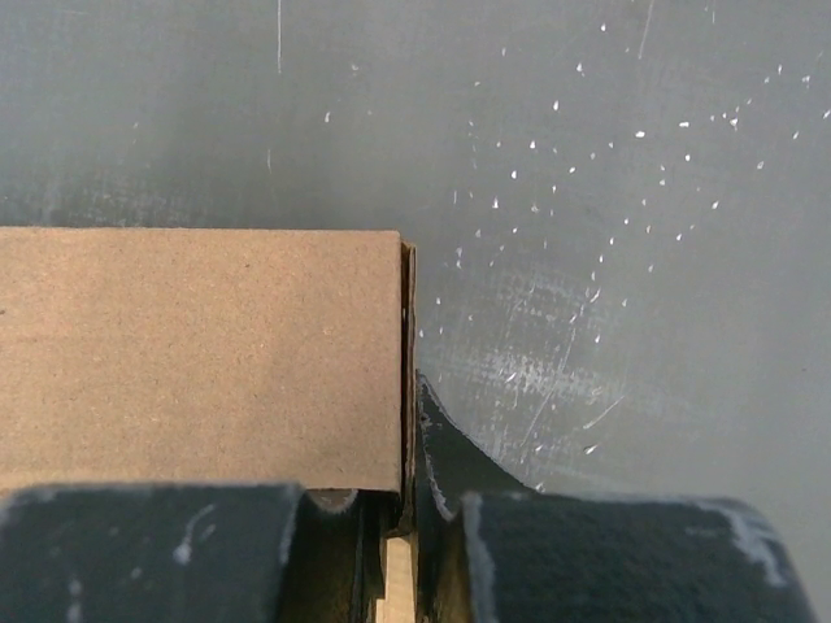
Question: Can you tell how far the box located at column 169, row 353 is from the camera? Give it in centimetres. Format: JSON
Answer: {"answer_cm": 8.5}

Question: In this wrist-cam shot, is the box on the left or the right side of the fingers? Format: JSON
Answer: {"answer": "left"}

